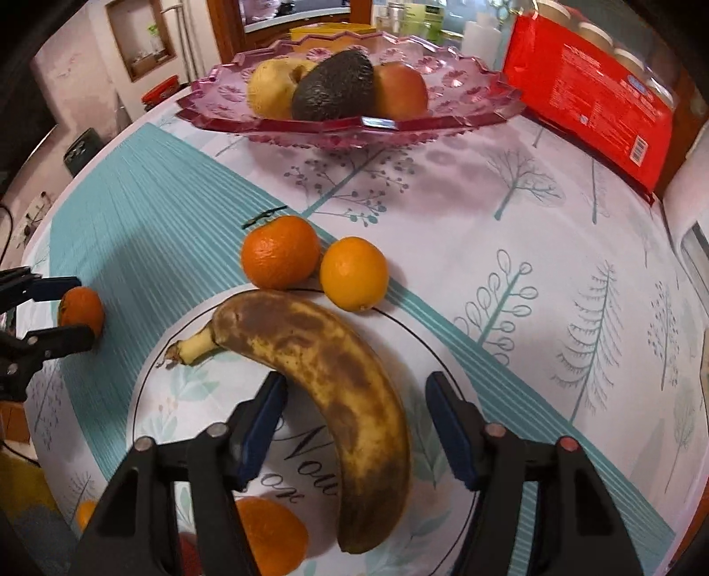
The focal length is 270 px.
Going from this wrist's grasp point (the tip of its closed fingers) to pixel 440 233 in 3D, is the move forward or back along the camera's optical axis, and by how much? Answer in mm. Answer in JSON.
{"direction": "forward", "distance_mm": 28}

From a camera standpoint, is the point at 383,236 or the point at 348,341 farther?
the point at 383,236

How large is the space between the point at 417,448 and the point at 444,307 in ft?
0.242

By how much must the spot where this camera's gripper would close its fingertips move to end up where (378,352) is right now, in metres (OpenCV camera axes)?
(0.010, -0.013, 0.001)

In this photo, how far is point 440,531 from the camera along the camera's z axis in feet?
0.307

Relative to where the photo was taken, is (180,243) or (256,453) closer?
(256,453)

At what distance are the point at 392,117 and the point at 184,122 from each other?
27.1 centimetres

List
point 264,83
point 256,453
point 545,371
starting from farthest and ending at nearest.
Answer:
point 264,83 > point 545,371 > point 256,453

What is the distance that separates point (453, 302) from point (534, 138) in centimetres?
26.0

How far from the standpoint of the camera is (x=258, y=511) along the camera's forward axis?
0.083 meters

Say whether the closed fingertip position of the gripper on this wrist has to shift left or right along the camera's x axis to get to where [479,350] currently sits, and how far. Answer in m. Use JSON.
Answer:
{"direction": "right", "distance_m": 0.064}

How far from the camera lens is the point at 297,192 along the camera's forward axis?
17.1cm

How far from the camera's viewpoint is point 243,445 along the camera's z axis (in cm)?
6.6

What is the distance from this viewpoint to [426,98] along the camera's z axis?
0.552 ft

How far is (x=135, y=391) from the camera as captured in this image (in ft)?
0.389

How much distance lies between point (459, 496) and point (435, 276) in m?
0.118

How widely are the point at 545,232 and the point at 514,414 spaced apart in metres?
0.134

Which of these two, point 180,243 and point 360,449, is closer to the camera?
point 360,449

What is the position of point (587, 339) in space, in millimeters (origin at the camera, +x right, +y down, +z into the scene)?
(153, 23, 129)

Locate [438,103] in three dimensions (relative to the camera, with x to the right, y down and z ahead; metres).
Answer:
(0.078, -0.189, 0.194)

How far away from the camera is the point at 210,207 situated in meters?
0.169

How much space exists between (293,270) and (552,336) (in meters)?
0.151

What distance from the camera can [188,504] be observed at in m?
0.096

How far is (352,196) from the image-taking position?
0.556 ft

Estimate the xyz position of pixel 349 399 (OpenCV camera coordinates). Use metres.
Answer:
(-0.002, 0.034, 0.094)

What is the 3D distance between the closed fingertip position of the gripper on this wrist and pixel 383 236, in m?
0.083

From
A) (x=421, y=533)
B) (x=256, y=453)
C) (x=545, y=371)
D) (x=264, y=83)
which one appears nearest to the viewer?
(x=256, y=453)
